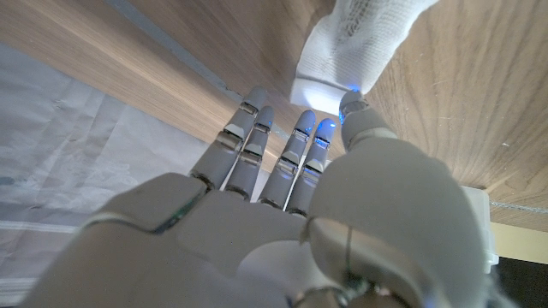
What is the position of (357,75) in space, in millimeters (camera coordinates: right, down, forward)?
(54, -53, 129)

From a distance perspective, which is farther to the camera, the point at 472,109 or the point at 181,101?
the point at 181,101

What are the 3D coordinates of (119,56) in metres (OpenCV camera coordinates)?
(-0.163, -0.099, 0.197)

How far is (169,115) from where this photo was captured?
0.343 metres

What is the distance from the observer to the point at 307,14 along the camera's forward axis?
4.05 inches

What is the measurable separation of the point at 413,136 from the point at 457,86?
7.6 centimetres

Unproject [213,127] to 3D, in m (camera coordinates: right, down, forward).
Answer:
(-0.113, -0.055, 0.338)

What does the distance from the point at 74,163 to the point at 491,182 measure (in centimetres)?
59.3

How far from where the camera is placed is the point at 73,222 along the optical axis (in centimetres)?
29.2

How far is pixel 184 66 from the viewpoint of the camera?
0.181 m

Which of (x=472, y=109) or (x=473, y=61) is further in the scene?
(x=472, y=109)

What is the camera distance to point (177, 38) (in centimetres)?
14.8

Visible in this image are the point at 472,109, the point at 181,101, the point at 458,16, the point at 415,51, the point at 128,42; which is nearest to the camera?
the point at 458,16

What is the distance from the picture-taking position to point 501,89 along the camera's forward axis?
11.5 cm

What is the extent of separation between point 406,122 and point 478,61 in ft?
0.241

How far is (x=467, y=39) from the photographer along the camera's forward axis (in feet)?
0.307

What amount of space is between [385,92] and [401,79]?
1.5 cm

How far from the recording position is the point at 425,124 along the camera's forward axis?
6.55 inches

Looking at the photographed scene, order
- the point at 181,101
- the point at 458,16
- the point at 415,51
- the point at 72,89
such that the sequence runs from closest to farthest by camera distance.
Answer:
the point at 458,16 < the point at 415,51 < the point at 181,101 < the point at 72,89

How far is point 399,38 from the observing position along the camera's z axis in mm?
98

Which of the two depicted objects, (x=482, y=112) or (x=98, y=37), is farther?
(x=98, y=37)

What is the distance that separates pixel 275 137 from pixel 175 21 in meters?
0.192

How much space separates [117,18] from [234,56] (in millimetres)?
90
